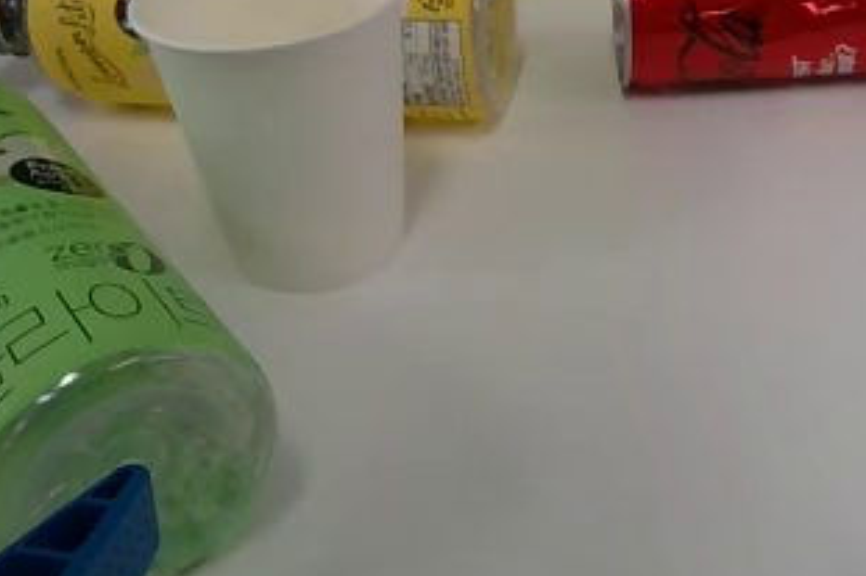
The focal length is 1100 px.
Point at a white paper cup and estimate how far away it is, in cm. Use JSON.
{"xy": [290, 90], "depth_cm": 26.4}
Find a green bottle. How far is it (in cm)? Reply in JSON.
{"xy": [32, 338], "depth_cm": 20.0}
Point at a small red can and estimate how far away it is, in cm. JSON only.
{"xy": [792, 4], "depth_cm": 37.2}
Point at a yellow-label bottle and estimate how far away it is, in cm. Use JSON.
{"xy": [463, 4], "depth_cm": 34.7}
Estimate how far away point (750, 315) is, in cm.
29.4
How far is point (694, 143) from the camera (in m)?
0.370
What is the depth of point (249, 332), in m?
0.296
